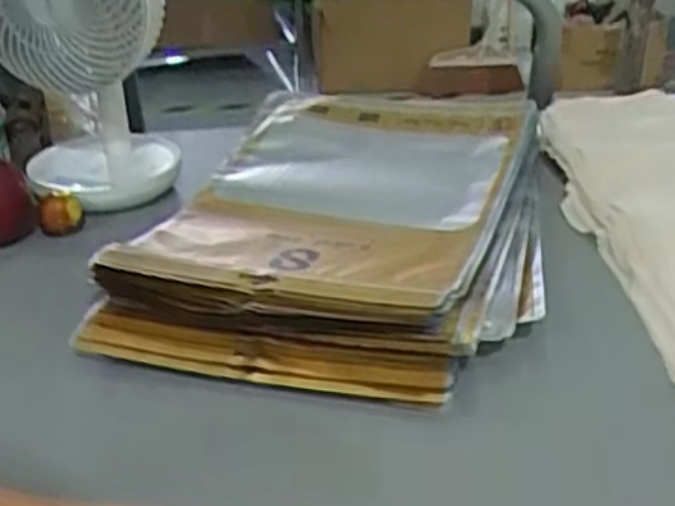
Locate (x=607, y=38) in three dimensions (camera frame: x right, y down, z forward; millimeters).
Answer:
(815, -646, 2752)

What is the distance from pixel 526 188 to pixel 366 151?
5.80 inches

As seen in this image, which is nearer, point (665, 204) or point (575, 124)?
point (665, 204)

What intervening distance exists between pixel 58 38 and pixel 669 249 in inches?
19.68

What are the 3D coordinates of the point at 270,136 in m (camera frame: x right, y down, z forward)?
(-0.061, -0.106, 0.827)

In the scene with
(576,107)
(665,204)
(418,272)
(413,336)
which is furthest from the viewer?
(576,107)

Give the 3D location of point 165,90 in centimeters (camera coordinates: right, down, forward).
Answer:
(-52.6, -49.5, 278.6)

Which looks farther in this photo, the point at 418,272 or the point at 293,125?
the point at 293,125

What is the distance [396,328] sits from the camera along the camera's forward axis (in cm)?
54.7

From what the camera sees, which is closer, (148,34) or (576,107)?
(148,34)

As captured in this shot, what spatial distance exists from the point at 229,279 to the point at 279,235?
101 millimetres

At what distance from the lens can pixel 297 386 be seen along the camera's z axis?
21.83 inches

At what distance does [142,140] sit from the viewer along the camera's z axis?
2.829ft

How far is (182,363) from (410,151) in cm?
35.4

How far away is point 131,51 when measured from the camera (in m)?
0.73

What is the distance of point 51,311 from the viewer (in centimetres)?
71.1

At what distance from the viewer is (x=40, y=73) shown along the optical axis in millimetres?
745

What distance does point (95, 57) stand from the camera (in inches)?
29.05

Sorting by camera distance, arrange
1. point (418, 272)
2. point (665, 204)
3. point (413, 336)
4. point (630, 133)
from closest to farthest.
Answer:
point (413, 336) → point (418, 272) → point (665, 204) → point (630, 133)

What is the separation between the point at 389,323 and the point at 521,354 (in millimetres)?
113

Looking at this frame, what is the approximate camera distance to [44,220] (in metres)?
0.74

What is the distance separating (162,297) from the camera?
23.45 inches

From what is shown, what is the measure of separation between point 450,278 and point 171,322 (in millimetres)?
184
